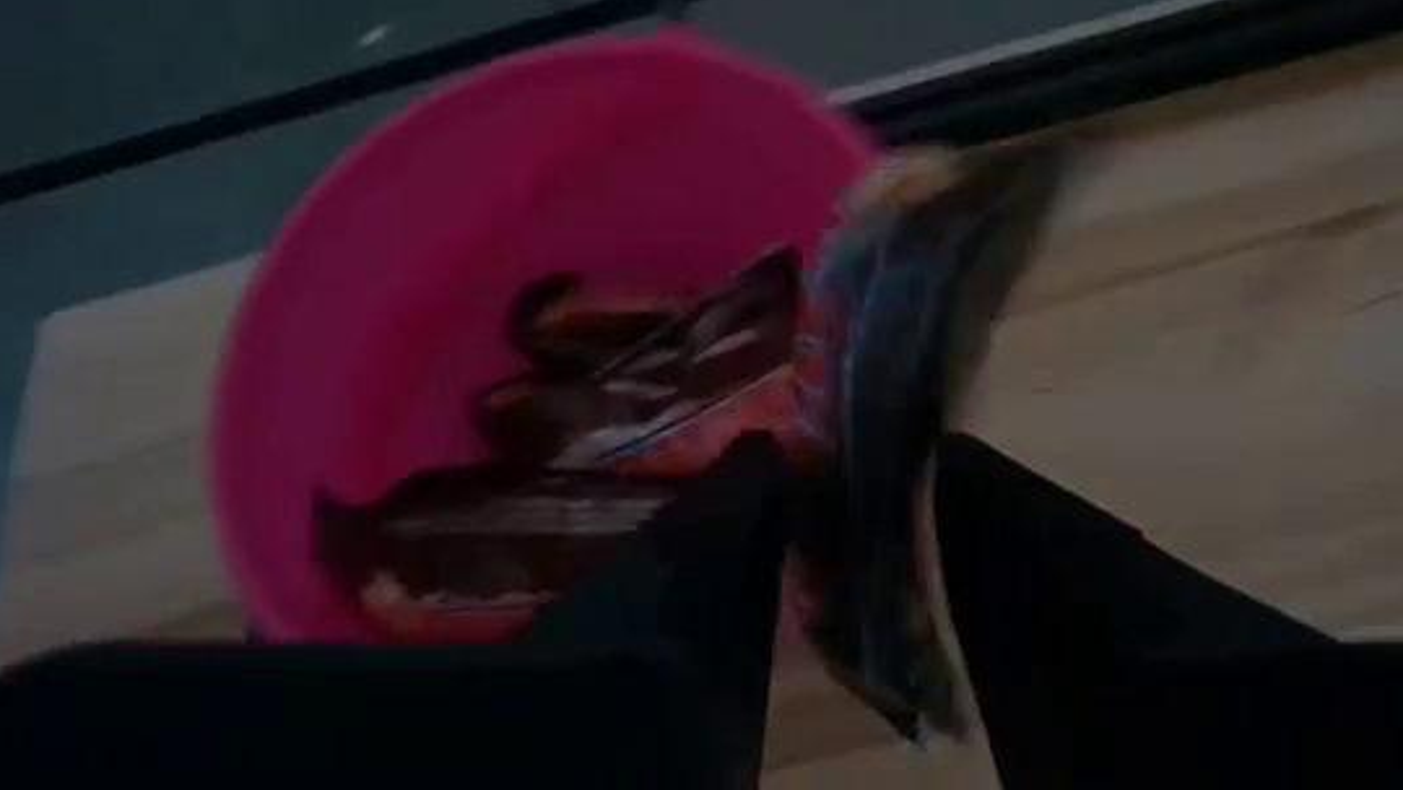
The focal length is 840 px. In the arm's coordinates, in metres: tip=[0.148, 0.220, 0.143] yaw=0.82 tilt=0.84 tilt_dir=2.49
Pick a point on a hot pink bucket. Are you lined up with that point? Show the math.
Hot pink bucket: at (445, 300)
Going straight down, the gripper lands at: (866, 476)
Gap right in the image ~ -0.110 m
Gap up in the image ~ 0.075 m
Image right, in the arm's axes = (cos(yaw), sin(yaw)) = (cos(0.82), sin(0.82)) = (0.682, 0.731)
Image up, in the arm's axes = (-sin(yaw), cos(yaw)) = (-0.731, 0.682)
Move = gap right * image right + gap up * image up = -0.110 * (0.682, 0.731) + 0.075 * (-0.731, 0.682) = (-0.130, -0.029) m
Goal = tip + move = (0.148, 0.220) + (-0.130, -0.029) = (0.018, 0.191) m
Length of the move = sqrt((-0.130)**2 + (-0.029)**2) = 0.133 m
Lined up (within 0.02 m)? 0.133 >= 0.02, so no
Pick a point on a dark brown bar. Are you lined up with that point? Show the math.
Dark brown bar: at (892, 375)
Going straight down, the gripper lands at: (866, 476)
Gap right in the image ~ 0.005 m
Gap up in the image ~ 0.008 m
Image right, in the arm's axes = (cos(yaw), sin(yaw)) = (cos(0.82), sin(0.82)) = (0.682, 0.731)
Image up, in the arm's axes = (-sin(yaw), cos(yaw)) = (-0.731, 0.682)
Move = gap right * image right + gap up * image up = 0.005 * (0.682, 0.731) + 0.008 * (-0.731, 0.682) = (-0.002, 0.009) m
Goal = tip + move = (0.148, 0.220) + (-0.002, 0.009) = (0.146, 0.229) m
Length of the move = sqrt((-0.002)**2 + 0.009**2) = 0.009 m
Lined up (within 0.02 m)? 0.009 < 0.02, so yes
